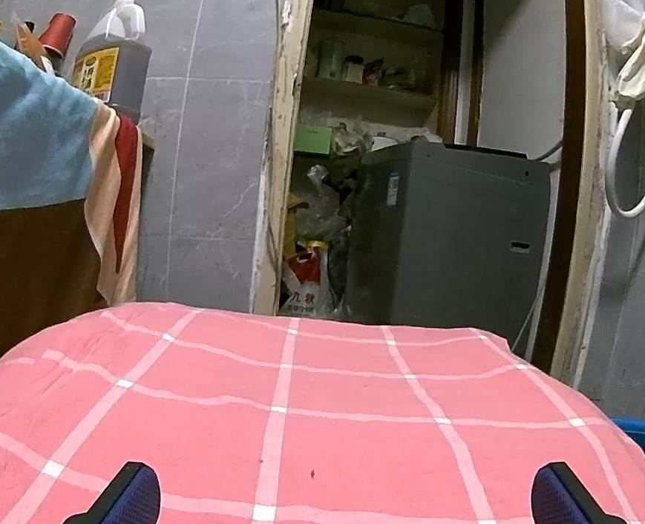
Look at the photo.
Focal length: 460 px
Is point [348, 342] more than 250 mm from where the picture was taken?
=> yes
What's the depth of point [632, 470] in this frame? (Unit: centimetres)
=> 22.7 cm
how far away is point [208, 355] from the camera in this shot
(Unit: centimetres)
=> 36.4 cm
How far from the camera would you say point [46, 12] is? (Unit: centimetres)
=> 70.6 cm
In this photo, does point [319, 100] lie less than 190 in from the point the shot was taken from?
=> yes
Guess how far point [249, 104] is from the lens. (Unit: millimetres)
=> 796 mm
